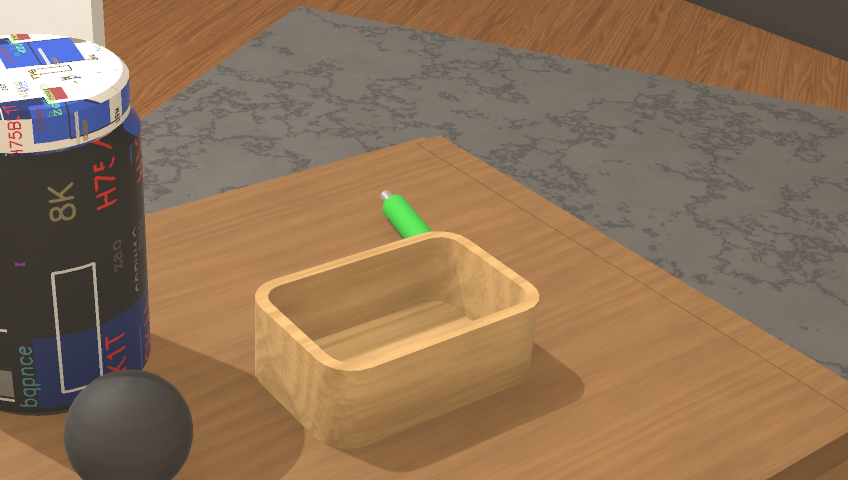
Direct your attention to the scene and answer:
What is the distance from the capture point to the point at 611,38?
334.2cm

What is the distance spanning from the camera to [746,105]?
4.810ft

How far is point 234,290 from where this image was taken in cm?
51.7

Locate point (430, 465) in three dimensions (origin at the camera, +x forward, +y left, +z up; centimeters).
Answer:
(43.1, -0.2, -7.6)

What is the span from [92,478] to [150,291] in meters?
0.13

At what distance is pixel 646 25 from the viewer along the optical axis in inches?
135.63

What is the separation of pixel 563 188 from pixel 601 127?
159 mm

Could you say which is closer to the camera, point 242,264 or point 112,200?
point 112,200

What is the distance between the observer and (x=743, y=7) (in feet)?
11.49

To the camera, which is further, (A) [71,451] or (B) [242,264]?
(B) [242,264]

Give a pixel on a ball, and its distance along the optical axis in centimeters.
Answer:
(128, 428), 38.6 centimeters

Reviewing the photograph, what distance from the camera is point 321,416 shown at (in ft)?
1.42

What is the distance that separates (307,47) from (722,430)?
1.14m

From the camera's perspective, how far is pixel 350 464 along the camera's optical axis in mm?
429

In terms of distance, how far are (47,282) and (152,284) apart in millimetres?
109

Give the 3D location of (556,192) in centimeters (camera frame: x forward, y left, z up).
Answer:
(124.8, -12.9, 4.6)

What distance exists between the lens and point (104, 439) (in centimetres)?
38.5
